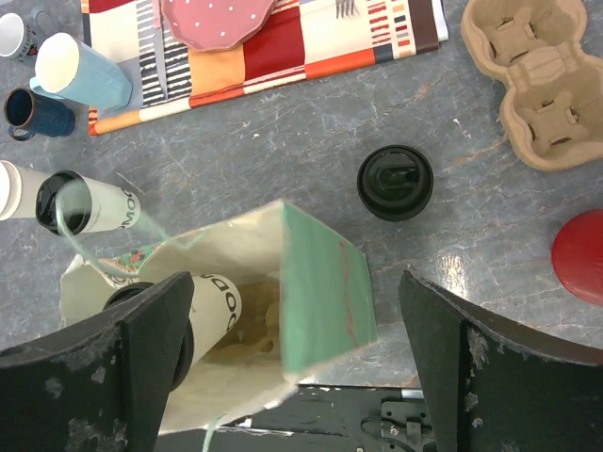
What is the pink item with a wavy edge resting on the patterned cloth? A scalloped plate
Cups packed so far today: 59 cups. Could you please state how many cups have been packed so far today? So far today, 59 cups have been packed.
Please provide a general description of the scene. A gripper is positioned above a mottled grey surface, with an open paper bag holding a cup between its jaws. Around it are several mugs, another disposable cup, a black lid, a moulded pulp carrier and a round red object. A colourful striped cloth with a plate and cutlery lies along the far side.
Which sits further from the lens, the striped placemat near (283, 47) or the loose lid near (395, 182)? Answer in JSON. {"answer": "striped placemat"}
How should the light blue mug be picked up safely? It should be grasped gently by its handle or around its body, without squeezing hard or knocking its neighbours.
